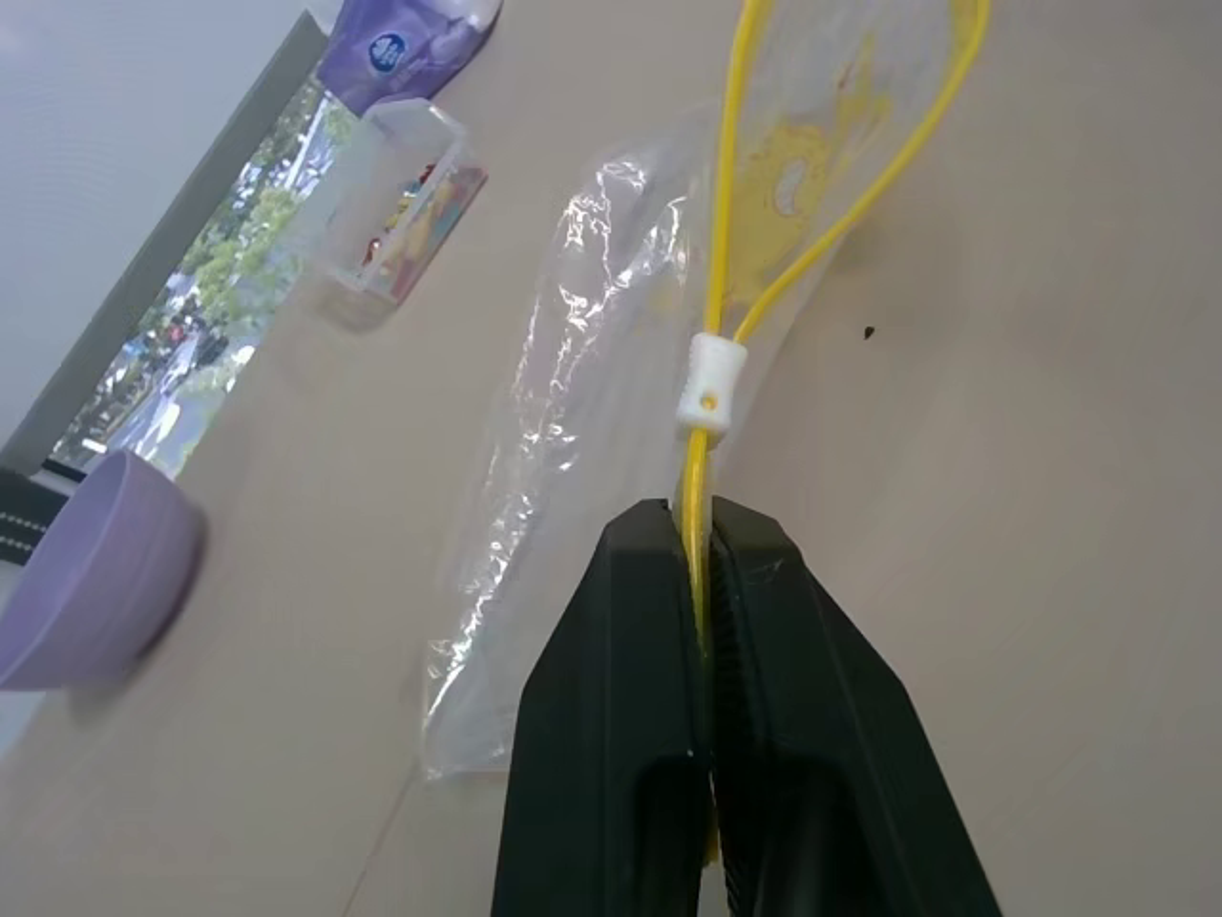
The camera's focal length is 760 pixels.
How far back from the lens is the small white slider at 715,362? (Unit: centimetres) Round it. Roughly 9 cm.
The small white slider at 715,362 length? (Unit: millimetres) About 11 mm.
